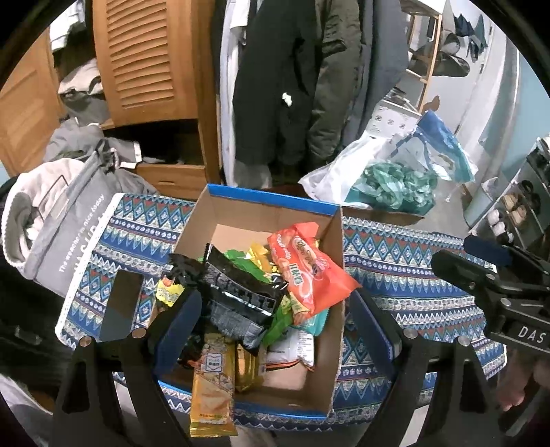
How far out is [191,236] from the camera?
30.9 centimetres

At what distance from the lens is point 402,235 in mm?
422

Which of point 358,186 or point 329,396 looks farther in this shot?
point 358,186

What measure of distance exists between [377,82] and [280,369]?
629mm

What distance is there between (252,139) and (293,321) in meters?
0.461

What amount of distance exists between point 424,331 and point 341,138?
52.1 cm

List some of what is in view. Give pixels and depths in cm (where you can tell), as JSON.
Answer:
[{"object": "yellow bar", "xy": [211, 389], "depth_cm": 15.1}, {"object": "grey fabric bag", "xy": [69, 227]}, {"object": "black packet", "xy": [237, 289], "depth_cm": 20.3}, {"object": "dark flat slab", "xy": [122, 304], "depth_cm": 30.6}, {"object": "white plastic bag", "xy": [348, 171], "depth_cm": 51.8}, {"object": "wooden wardrobe", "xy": [148, 58]}]

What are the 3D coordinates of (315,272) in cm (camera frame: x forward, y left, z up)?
(26.4, -5.3, -5.3)

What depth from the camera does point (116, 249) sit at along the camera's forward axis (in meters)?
0.370

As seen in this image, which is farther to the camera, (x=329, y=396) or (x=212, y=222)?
(x=212, y=222)

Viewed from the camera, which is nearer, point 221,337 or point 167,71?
point 221,337

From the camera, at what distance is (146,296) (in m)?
0.332

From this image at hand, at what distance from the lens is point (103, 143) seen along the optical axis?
535mm

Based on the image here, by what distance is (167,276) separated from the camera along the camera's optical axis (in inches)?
8.14

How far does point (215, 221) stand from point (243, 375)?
28.9 centimetres

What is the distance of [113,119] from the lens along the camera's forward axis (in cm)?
54.2

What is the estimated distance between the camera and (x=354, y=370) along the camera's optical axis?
0.266m

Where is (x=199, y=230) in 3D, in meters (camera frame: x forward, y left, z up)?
(0.339, 0.124, 0.002)
